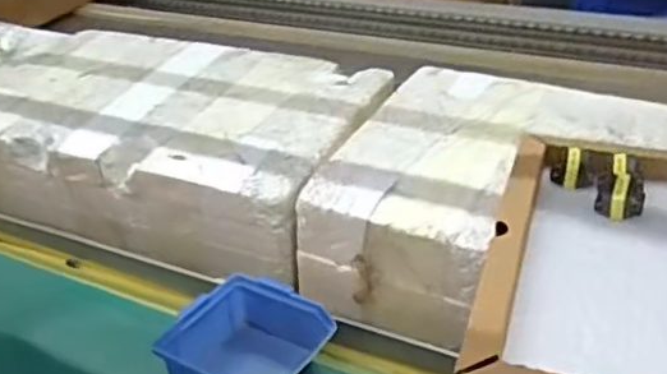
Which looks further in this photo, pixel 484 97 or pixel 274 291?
pixel 484 97

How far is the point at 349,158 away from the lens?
683mm

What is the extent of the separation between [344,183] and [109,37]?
1.738 feet

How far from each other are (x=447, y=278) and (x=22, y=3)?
1.014 m

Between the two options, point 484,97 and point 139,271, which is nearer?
point 139,271

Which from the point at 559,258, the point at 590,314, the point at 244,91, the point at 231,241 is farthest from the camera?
the point at 244,91

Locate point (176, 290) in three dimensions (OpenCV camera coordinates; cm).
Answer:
(-14.2, 9.3, 64.5)

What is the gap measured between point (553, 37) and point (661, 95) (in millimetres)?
240

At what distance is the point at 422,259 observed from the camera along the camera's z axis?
595 mm

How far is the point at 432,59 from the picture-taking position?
1243 mm

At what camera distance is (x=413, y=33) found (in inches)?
51.11

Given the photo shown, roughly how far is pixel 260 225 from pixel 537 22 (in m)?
0.727

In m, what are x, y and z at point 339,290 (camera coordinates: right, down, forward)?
(0.004, 0.093, 0.654)

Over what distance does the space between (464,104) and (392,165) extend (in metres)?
0.138

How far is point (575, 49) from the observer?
3.926ft

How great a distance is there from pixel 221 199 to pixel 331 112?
171 millimetres

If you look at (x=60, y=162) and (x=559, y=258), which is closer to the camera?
(x=559, y=258)

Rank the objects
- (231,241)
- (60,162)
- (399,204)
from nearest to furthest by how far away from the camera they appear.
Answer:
1. (399,204)
2. (231,241)
3. (60,162)

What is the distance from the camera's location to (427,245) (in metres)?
0.586

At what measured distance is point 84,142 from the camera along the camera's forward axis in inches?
29.20

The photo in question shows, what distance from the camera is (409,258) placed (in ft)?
1.965

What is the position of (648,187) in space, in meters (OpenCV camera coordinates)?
(0.241, 0.002, 0.592)

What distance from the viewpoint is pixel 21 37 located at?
1023 mm
